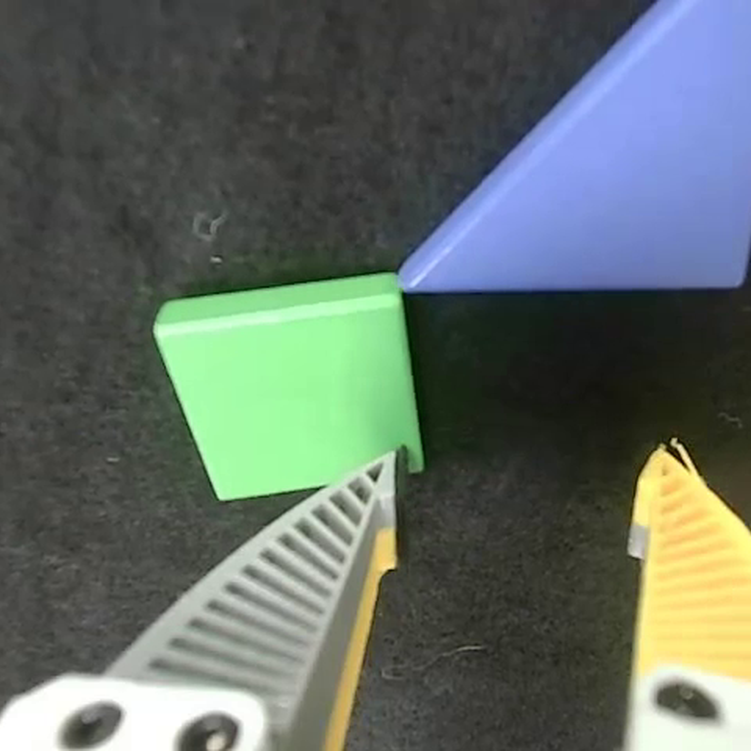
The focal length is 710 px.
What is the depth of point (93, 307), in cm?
11.1
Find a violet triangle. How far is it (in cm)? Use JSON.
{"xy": [631, 172], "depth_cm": 9.1}
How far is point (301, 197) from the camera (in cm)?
10.0
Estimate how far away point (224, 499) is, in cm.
13.2
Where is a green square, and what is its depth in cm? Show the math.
Position in the image: (293, 376)
Edges: (180, 403), (411, 372)
Span in pixels = √((411 − 180)² + (403 − 372)²) = 233 px
Real span ≈ 3.6 cm
Distance from the camera = focal length × real span ÷ span in pixels = 710 × 3.6 ÷ 233 = 11.0 cm
